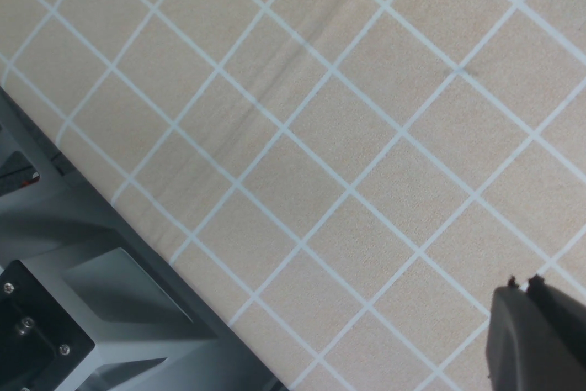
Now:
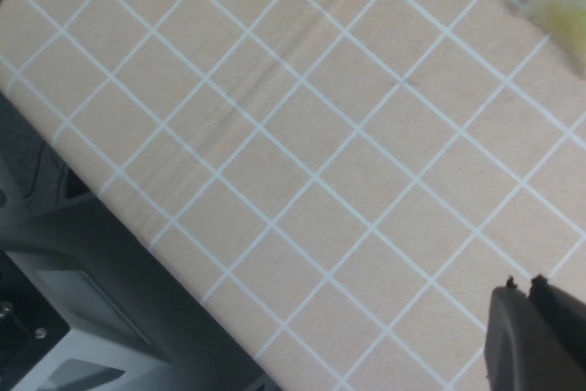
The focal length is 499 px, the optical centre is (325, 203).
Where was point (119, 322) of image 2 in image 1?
[161, 295]
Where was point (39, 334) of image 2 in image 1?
[63, 351]
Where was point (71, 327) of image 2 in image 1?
[95, 343]
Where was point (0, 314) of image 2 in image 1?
[22, 331]
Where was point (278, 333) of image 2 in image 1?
[313, 366]
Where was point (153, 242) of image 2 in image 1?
[172, 259]
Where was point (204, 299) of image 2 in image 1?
[231, 322]
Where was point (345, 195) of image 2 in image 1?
[386, 212]
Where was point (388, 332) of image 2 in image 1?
[435, 370]
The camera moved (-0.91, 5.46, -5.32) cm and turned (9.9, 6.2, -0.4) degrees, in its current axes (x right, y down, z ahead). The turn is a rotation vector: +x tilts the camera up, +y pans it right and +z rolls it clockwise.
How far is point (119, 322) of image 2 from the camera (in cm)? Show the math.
Match in image 1: (161, 295)
Lens distortion: small
Corrected for the turn = (161, 295) rotated by (-9.9, -6.2, 0.4) degrees = (87, 393)
Disparity in y = 393 − 322 = 71 px
Pixels from centre = 393 − 203 = 190 px
Depth = (focal length × move down − pixels from centre × move ahead) / disparity = (499 × 5.46 − 190 × (-5.32)) / 71 = (2724.54 − (-1010.8)) / 71 = 3735.34 / 71 = 52.6 cm
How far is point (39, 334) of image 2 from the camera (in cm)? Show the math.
Match in image 1: (63, 351)
Lens distortion: small
Corrected for the turn = (63, 351) rotated by (-9.9, -6.2, 0.4) degrees = (-35, 463)
Disparity in y = 463 − 334 = 129 px
Pixels from centre = 463 − 203 = 260 px
Depth = (focal length × move down − pixels from centre × move ahead) / disparity = (499 × 5.46 − 260 × (-5.32)) / 129 = (2724.54 − (-1383.2)) / 129 = 4107.74 / 129 = 31.8 cm
